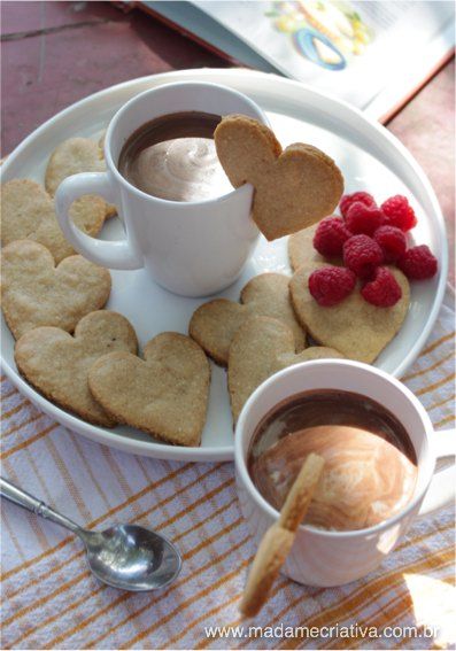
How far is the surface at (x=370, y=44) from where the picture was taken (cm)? 73.4 cm.
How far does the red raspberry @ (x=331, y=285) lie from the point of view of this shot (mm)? 571 mm.
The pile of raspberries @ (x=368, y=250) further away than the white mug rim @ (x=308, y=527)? Yes.
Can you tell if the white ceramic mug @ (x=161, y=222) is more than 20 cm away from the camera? Yes.
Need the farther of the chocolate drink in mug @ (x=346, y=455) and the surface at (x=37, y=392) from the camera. The surface at (x=37, y=392).
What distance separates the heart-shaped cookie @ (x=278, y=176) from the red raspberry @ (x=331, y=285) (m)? 0.062 m.
